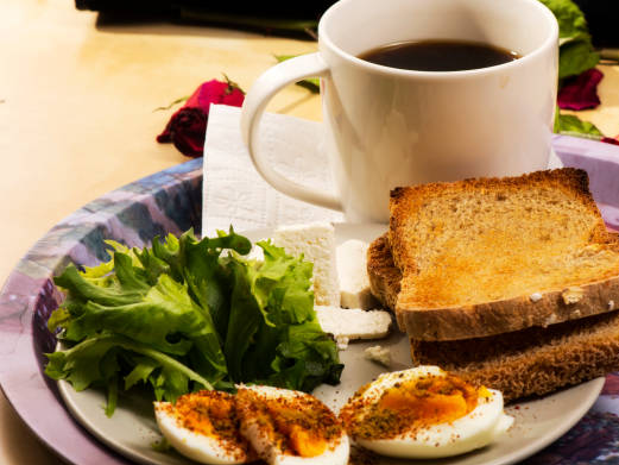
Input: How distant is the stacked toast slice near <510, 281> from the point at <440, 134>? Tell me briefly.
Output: It's about 7.5cm.
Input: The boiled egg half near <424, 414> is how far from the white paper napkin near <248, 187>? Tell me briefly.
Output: Roughly 18.4cm in a straight line.
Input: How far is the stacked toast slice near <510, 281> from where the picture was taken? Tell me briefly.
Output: 43.2cm, roughly.
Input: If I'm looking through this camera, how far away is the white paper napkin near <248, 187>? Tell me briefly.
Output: Depth: 54.5cm.
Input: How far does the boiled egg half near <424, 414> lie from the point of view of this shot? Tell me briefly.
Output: The camera is 38.8cm from the boiled egg half near <424, 414>.
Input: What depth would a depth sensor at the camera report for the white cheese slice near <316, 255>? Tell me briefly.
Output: 46.0cm, roughly.
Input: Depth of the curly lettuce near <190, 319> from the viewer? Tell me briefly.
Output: Roughly 41.1cm from the viewpoint.
